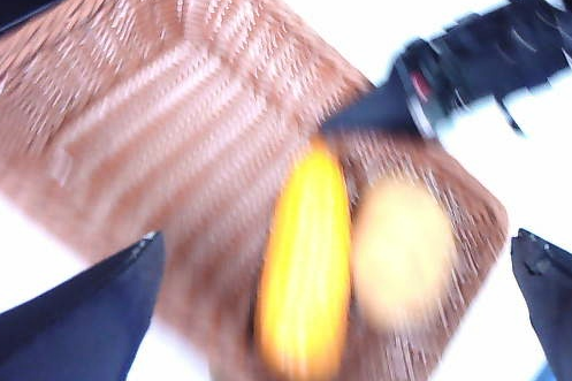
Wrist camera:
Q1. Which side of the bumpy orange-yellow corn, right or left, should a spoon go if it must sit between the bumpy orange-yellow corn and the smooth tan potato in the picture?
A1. right

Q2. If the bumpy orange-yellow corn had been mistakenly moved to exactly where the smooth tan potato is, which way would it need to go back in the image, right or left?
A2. left

